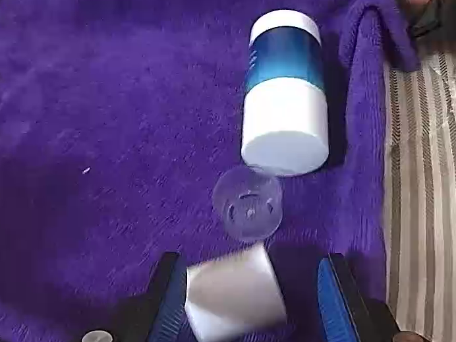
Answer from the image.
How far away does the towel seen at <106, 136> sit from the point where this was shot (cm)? 20
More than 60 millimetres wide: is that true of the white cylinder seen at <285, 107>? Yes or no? no
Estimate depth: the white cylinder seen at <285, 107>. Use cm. 16
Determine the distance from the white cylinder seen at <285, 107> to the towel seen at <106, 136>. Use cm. 10
